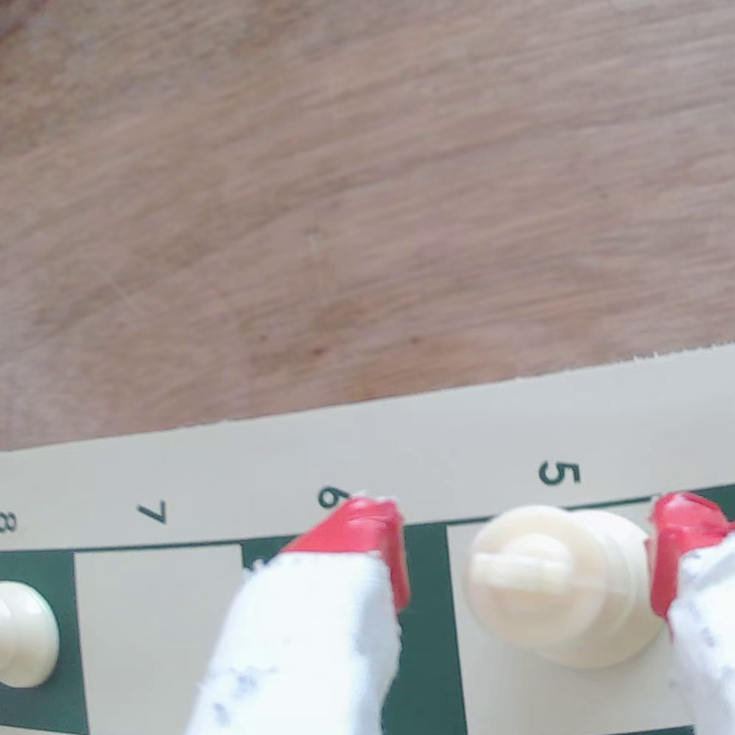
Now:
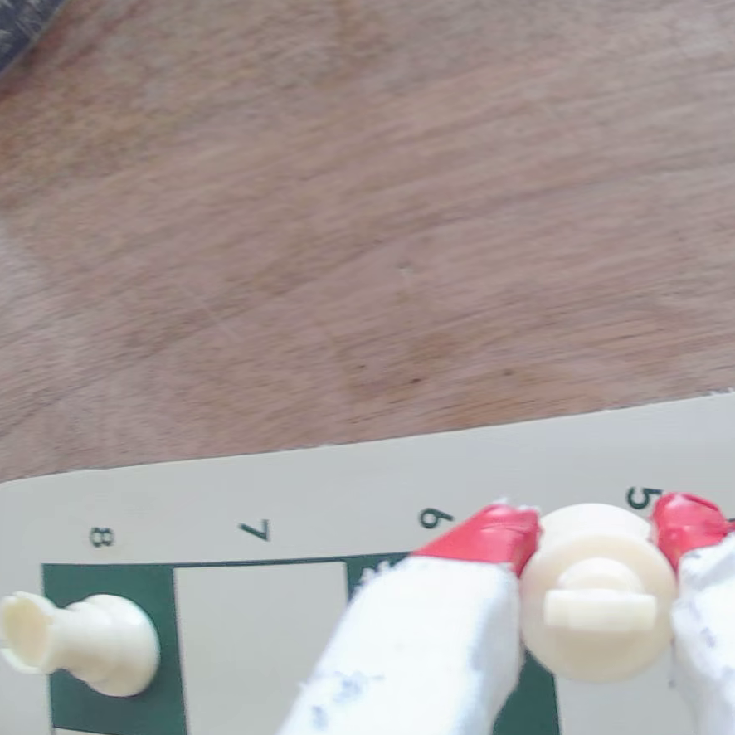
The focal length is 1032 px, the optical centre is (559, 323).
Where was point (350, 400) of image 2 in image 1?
[253, 373]
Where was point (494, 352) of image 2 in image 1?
[402, 320]
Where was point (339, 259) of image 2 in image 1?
[246, 227]
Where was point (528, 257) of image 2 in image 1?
[439, 219]
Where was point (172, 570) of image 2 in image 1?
[72, 555]
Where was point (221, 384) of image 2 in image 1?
[125, 360]
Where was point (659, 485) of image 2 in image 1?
[575, 459]
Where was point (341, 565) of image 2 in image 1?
[237, 548]
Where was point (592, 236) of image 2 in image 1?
[508, 194]
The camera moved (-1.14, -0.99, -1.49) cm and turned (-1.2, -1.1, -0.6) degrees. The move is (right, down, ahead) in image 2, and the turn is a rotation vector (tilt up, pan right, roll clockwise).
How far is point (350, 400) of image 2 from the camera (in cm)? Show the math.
In image 1: (253, 373)
Lens distortion: too large to triangulate
Estimated depth ≈ 19.2 cm
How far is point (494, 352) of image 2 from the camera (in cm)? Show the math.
In image 1: (402, 320)
Lens distortion: small
Corrected for the turn = (402, 320) rotated by (1.2, 1.1, 0.6) degrees = (422, 297)
Disparity in x = 422 − 494 = -72 px
Pixels from centre = 422 − 559 = -137 px
Depth = (focal length × move right − pixels from centre × move ahead) ÷ disparity = (1032 × (-1.14) − (-137) × (-1.49)) ÷ (-72) = (-1176.48 − 204.13) ÷ (-72) = -1380.61 ÷ (-72) = 19.2 cm
